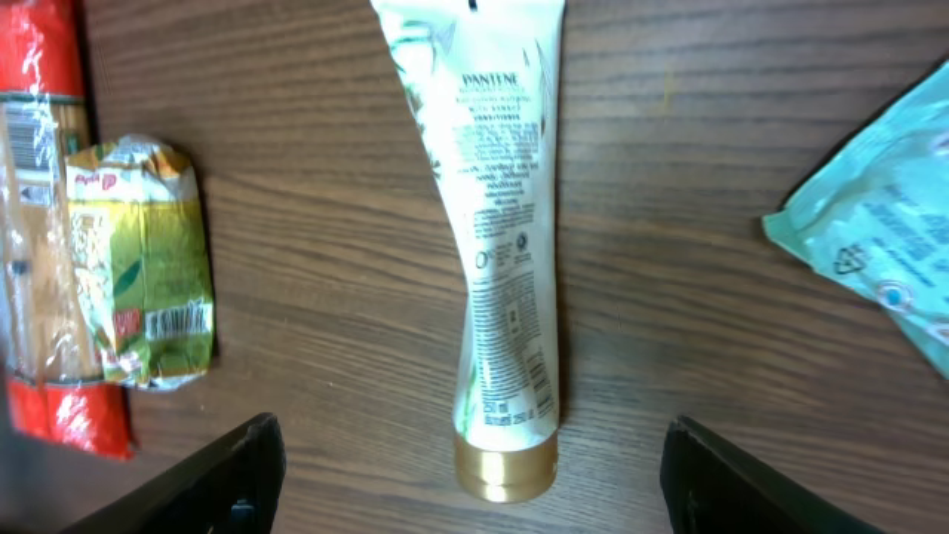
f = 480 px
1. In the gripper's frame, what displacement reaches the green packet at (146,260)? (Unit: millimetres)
You'd move 176 millimetres left, 33 millimetres down and 162 millimetres forward.
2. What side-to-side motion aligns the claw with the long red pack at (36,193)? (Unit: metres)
Approximately 0.260 metres left.
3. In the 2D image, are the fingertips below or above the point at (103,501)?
The fingertips appear above the point at (103,501) in the 2D image.
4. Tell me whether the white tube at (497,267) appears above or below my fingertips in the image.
In the image, the white tube at (497,267) is above the fingertips.
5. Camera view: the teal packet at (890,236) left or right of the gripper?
Pretty sure it's right.
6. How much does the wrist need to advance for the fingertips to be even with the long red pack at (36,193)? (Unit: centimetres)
Estimated 20.2 centimetres.
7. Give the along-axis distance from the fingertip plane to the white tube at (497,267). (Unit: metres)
Roughly 0.092 metres.
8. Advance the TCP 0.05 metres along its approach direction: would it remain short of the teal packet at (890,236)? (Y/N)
Y
